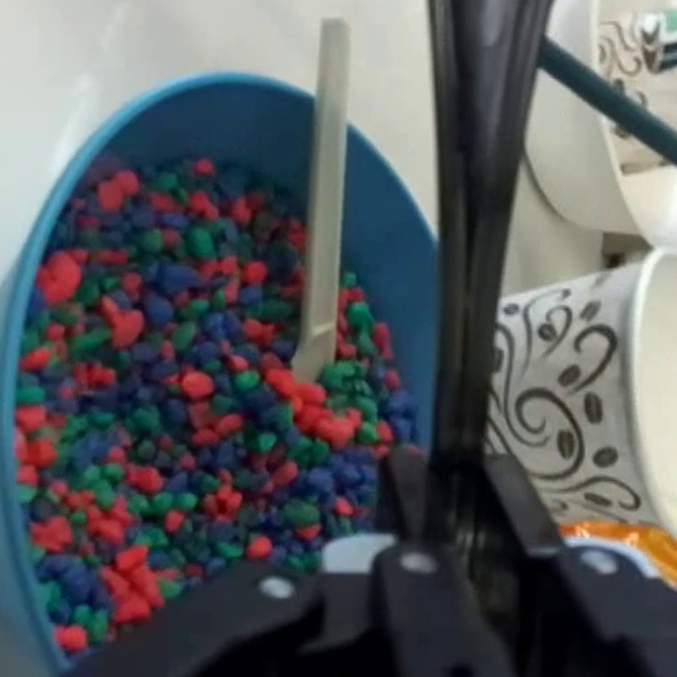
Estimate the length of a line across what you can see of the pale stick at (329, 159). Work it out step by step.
Actual size ≈ 9.4 cm
Edges: (311, 381), (342, 19)
Size in the image = √((342 − 311)² + (381 − 19)²) = 363 px
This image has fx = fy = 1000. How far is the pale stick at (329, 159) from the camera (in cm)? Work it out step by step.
Distance = focal length × actual size ÷ size in the image = 1000 × 9.4 ÷ 363 = 25.9 cm
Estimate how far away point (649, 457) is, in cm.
27.3
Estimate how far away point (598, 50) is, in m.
0.468
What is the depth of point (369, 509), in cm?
28.5
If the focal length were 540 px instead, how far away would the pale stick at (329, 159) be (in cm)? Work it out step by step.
Distance = focal length × actual size ÷ size in the image = 540 × 9.4 ÷ 363 = 14.0 cm
